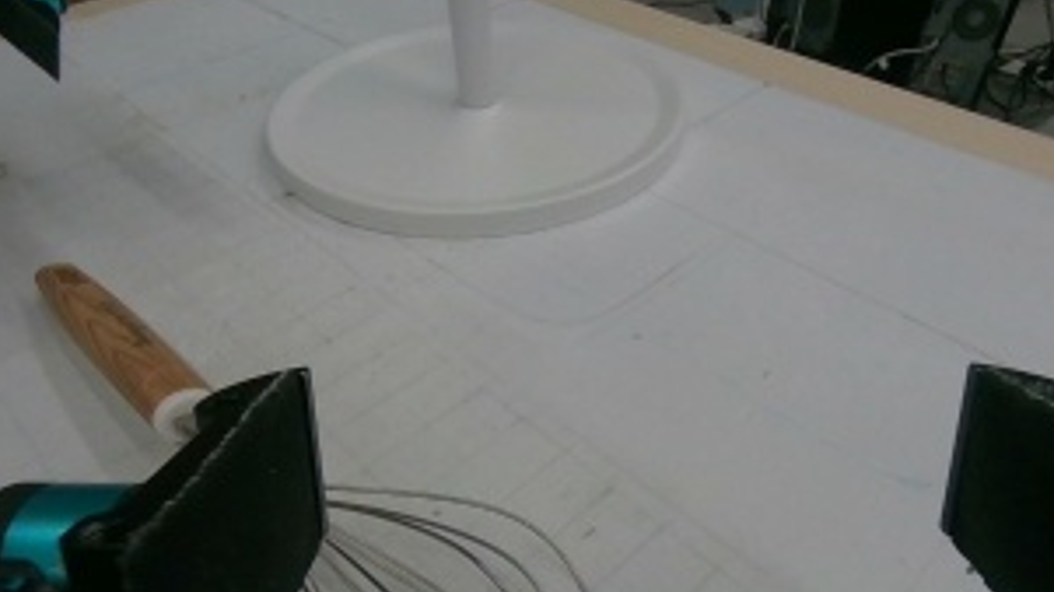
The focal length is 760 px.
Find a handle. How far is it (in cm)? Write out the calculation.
Pixel: (127, 348)
Endpoints: (98, 371), (145, 324)
Apparent size = √((145 − 98)² + (371 − 324)²) = 66 px
Actual size ≈ 2.0 cm
Distance = focal length × actual size ÷ apparent size = 760 × 2.0 ÷ 66 = 23.0 cm
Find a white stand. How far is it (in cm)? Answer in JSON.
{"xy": [425, 145], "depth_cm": 35.2}
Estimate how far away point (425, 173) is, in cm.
33.5
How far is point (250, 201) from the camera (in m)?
0.341
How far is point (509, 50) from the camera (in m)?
0.428
